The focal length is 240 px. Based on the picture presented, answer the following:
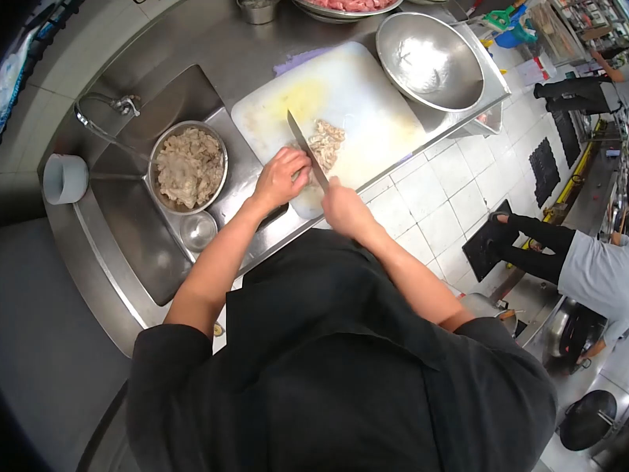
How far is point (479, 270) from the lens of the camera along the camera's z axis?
1606mm

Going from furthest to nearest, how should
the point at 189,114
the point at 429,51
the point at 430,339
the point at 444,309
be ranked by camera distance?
1. the point at 189,114
2. the point at 429,51
3. the point at 444,309
4. the point at 430,339

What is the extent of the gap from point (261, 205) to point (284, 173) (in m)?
0.078

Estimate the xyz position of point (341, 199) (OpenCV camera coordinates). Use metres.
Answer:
(0.050, -0.067, 0.439)

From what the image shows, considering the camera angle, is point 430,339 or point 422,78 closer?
point 430,339

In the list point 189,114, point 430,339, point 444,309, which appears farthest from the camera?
point 189,114

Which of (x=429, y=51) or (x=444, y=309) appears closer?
(x=444, y=309)

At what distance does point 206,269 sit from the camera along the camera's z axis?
374 mm

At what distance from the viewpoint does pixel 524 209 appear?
1.483m

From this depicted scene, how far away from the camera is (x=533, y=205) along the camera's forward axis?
4.985ft

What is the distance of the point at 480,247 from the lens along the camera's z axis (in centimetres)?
158.6

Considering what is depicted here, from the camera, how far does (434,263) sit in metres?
1.559

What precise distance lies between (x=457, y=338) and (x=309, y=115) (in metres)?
0.529

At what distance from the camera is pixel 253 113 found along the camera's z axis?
50.5cm

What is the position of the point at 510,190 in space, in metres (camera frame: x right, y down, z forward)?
(1.616, -0.365, 1.489)

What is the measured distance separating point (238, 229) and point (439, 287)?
1.241ft

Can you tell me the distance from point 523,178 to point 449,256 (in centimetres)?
106.8

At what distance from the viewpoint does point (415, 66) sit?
0.518 m

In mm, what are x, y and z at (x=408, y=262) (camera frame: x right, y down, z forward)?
(162, 47, 393)

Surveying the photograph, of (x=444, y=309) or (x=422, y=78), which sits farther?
(x=422, y=78)

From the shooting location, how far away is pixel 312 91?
0.506m

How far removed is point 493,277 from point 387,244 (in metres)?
1.923

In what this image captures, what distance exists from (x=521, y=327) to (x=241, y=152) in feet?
5.494
